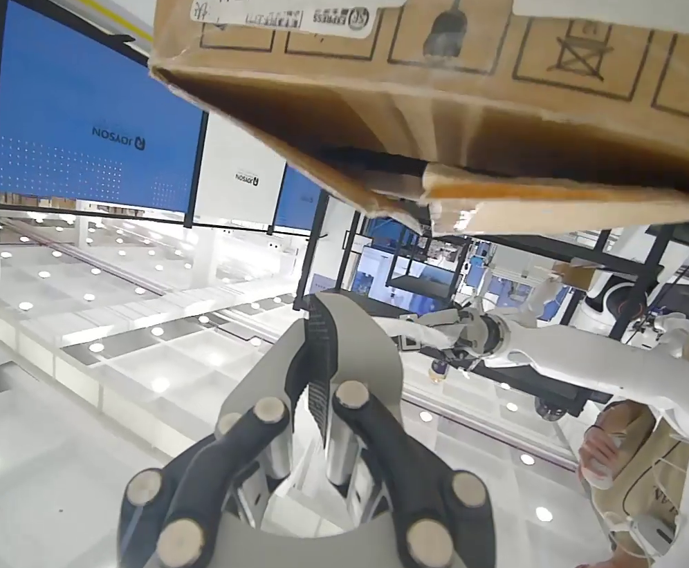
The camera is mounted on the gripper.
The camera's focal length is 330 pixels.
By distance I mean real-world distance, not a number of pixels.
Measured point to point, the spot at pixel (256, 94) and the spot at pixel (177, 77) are 36mm apart.
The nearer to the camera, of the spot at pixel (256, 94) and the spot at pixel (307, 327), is the spot at pixel (307, 327).
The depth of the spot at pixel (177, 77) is 139mm.
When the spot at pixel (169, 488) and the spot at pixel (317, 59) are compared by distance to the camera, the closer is the spot at pixel (169, 488).
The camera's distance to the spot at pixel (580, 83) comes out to 99mm.
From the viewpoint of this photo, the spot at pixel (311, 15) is 117mm away.
